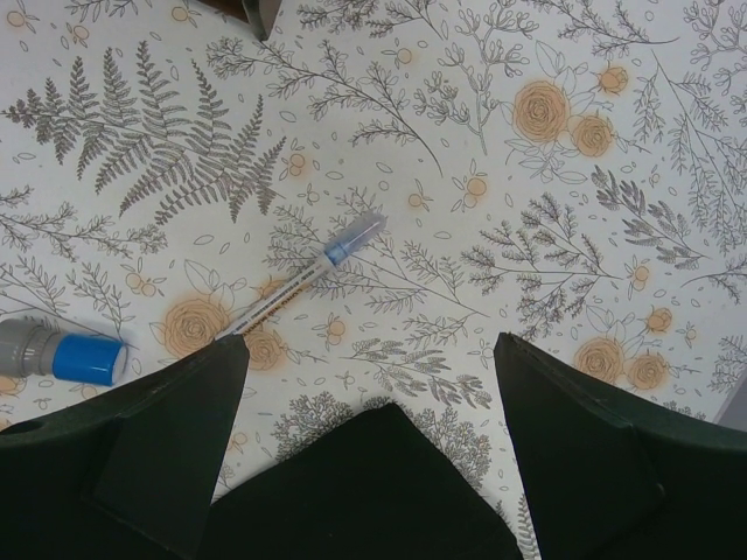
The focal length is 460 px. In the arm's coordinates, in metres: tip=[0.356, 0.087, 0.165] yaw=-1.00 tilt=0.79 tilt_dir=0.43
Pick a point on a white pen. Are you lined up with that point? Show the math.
White pen: pixel (369, 224)
Where the gripper would land if it went straight down: (341, 292)
Gap right in the image ≈ 0.018 m
Gap up in the image ≈ 0.043 m
Image right, in the arm's axes = (cos(yaw), sin(yaw)) = (cos(-1.00), sin(-1.00)) = (0.540, -0.841)
Image up, in the arm's axes = (-sin(yaw), cos(yaw)) = (0.841, 0.540)
Move = gap right × image right + gap up × image up = 0.018 × (0.540, -0.841) + 0.043 × (0.841, 0.540) = (0.046, 0.008) m
Goal = tip + move = (0.356, 0.087) + (0.046, 0.008) = (0.402, 0.095) m
Length of the move = √(0.046² + 0.008²) = 0.047 m
Lined up (within 0.02 m)? 0.047 ≥ 0.02, so no
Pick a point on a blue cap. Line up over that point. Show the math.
Blue cap: pixel (84, 358)
Where the gripper would land if it went straight down: (341, 292)
Gap right in the image ≈ -0.148 m
Gap up in the image ≈ -0.034 m
Image right, in the arm's axes = (cos(yaw), sin(yaw)) = (cos(-1.00), sin(-1.00)) = (0.540, -0.841)
Image up, in the arm's axes = (-sin(yaw), cos(yaw)) = (0.841, 0.540)
Move = gap right × image right + gap up × image up = -0.148 × (0.540, -0.841) + (-0.034) × (0.841, 0.540) = (-0.109, 0.106) m
Goal = tip + move = (0.356, 0.087) + (-0.109, 0.106) = (0.247, 0.193) m
Length of the move = √((-0.109)² + 0.106²) = 0.152 m
Lined up before the move (within 0.02 m)? 0.152 ≥ 0.02, so no
